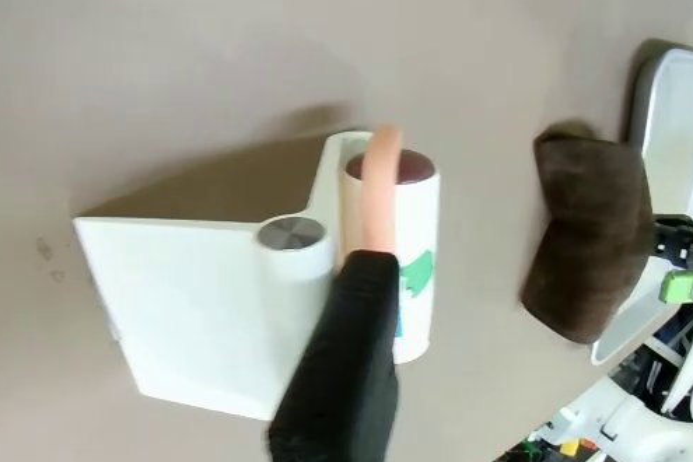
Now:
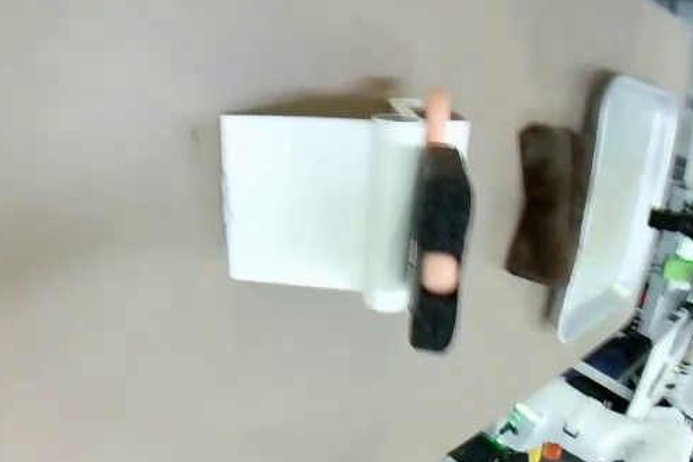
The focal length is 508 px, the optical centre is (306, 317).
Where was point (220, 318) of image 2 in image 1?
[138, 428]
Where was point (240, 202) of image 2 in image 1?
[123, 318]
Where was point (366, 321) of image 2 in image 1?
hidden
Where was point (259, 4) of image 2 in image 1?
[99, 52]
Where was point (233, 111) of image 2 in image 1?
[89, 209]
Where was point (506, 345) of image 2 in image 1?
[527, 373]
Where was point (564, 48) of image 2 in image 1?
[601, 19]
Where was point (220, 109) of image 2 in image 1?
[73, 209]
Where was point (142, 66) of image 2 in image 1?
out of view
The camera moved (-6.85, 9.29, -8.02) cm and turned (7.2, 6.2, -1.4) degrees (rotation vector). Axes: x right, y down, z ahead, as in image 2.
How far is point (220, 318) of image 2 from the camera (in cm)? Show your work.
Same point in image 1: (138, 428)
Lens distortion: too large to triangulate
Depth by eye ≈ 33.1 cm
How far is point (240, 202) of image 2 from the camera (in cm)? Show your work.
Same point in image 1: (123, 318)
Lens distortion: too large to triangulate
Depth by eye ≈ 29.1 cm
